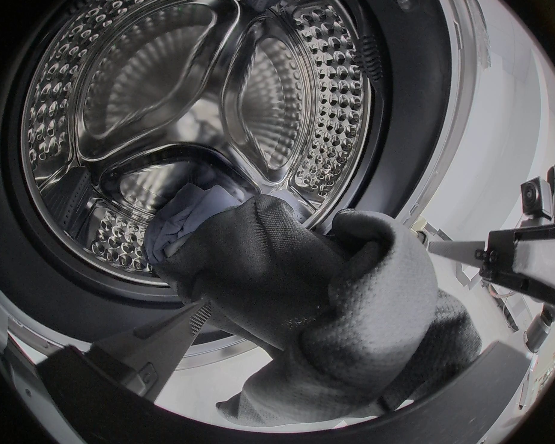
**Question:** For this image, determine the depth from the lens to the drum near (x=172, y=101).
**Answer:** 179 millimeters.

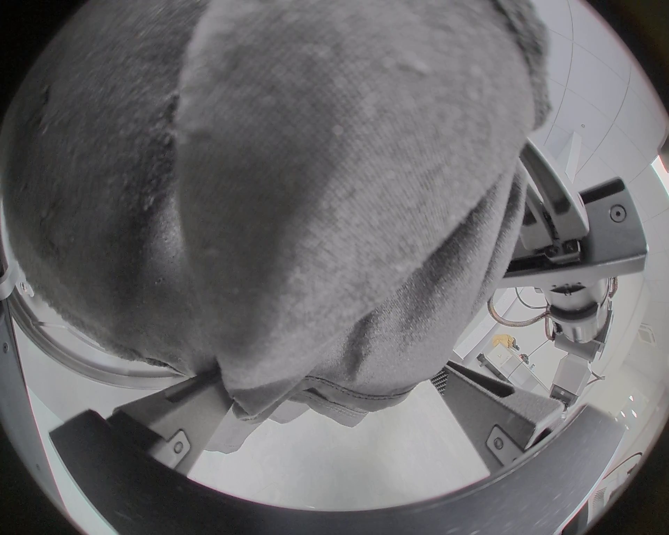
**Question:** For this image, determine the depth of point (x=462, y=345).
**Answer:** 1359 millimeters.

